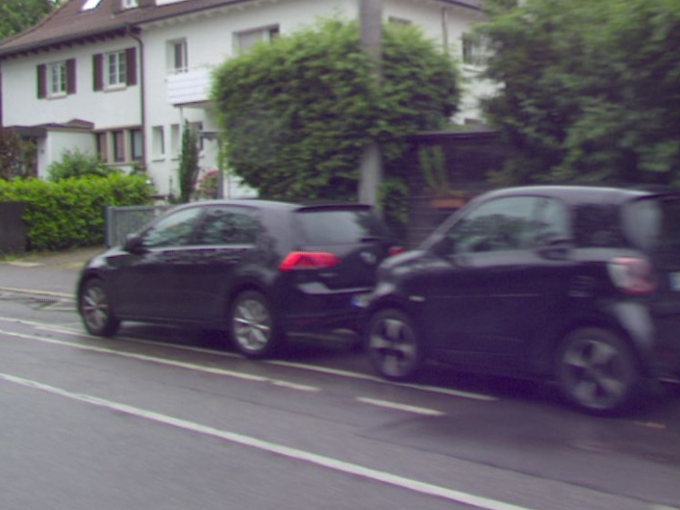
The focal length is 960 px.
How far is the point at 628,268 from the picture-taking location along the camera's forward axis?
622 cm

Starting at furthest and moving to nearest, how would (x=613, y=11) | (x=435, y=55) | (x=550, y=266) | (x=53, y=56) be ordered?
(x=53, y=56) > (x=435, y=55) > (x=613, y=11) > (x=550, y=266)

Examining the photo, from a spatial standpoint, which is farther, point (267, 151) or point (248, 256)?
point (267, 151)

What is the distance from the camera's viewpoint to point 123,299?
1030 centimetres

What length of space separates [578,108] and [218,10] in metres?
21.3

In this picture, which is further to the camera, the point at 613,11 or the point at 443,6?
the point at 443,6

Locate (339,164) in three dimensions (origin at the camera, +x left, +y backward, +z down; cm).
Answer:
(0, -1281, -119)

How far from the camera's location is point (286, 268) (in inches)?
340

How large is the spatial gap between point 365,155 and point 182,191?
686 inches

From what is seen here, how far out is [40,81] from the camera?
3780cm

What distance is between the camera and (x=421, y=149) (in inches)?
502

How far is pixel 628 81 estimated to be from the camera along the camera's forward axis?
34.4 ft

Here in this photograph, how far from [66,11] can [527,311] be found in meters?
36.5

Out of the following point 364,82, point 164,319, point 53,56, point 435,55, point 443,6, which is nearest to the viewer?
point 164,319

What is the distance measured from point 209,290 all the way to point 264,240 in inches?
31.7

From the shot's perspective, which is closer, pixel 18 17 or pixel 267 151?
pixel 267 151

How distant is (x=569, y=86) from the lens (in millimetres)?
10801

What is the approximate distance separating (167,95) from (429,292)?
87.3 feet

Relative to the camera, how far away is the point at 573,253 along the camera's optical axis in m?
6.44

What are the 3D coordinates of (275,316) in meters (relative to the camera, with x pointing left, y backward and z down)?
(0.55, -8.63, 0.51)

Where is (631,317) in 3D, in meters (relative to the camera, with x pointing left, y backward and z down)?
(-1.90, -6.14, 0.39)

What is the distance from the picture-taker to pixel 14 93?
3914 centimetres

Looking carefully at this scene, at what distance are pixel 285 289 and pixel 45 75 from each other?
31.6 meters
